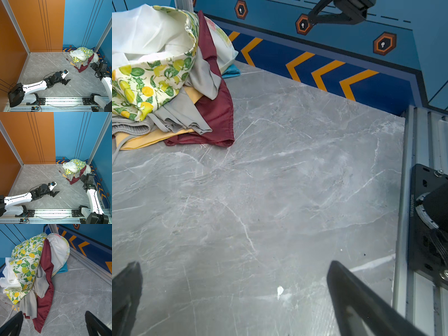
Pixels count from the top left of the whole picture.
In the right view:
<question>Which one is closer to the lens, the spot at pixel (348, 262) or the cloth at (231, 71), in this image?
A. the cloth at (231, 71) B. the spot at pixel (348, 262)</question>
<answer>B</answer>
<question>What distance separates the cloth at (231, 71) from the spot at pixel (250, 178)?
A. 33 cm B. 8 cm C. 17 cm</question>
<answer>A</answer>
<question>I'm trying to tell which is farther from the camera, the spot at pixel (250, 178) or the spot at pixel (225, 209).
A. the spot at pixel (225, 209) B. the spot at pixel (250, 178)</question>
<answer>B</answer>
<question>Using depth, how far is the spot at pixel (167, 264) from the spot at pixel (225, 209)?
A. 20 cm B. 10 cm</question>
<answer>B</answer>
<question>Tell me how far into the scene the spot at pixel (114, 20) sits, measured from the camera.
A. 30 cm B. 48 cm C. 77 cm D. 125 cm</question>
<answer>A</answer>
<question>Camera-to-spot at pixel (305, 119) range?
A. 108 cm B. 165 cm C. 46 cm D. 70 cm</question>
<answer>C</answer>
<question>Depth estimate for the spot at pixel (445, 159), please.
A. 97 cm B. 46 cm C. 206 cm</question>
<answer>B</answer>
